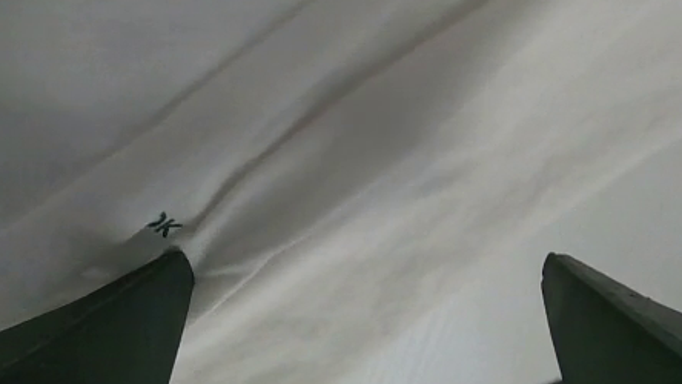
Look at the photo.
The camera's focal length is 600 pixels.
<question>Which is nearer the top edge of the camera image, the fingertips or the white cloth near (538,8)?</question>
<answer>The white cloth near (538,8) is closer to the top edge than the fingertips.</answer>
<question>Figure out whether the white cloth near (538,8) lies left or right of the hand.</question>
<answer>Right.</answer>
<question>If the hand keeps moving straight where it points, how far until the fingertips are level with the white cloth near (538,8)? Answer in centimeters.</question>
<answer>4.1 cm along the approach axis.</answer>
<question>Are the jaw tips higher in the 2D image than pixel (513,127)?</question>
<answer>No.</answer>
